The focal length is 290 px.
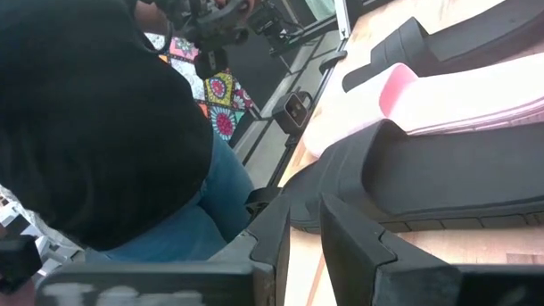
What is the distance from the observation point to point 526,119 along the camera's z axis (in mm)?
211

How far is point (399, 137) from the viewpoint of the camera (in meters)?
0.257

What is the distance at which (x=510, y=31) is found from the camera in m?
0.291

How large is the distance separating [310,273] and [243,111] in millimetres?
2689

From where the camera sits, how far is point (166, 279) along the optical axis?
36 millimetres

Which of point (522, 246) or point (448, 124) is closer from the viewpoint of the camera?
point (522, 246)

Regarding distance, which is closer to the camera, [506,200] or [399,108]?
[506,200]

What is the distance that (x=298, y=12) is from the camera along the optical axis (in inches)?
137.22

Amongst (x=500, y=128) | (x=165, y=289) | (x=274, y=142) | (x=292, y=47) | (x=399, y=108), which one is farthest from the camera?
(x=274, y=142)

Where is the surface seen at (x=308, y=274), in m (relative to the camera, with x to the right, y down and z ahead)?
(0.031, 0.103, 0.246)

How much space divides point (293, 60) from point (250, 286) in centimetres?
369.0

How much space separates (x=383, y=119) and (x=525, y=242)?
0.425ft

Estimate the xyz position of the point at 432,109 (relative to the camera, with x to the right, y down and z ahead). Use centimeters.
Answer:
(14.9, -4.1, 26.6)

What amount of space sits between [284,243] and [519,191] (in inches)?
6.98

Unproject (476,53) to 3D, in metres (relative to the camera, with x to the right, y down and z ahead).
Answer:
(0.220, -0.106, 0.305)

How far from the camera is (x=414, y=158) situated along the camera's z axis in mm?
236

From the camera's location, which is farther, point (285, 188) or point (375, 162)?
point (285, 188)

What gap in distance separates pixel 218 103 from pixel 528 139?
8.382 ft

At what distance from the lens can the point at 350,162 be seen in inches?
9.03

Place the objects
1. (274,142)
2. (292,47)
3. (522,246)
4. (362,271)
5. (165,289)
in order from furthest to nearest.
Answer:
(274,142)
(292,47)
(522,246)
(362,271)
(165,289)

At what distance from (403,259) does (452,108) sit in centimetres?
24.3

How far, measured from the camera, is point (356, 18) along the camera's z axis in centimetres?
69.3

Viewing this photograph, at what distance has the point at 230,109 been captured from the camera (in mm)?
2730
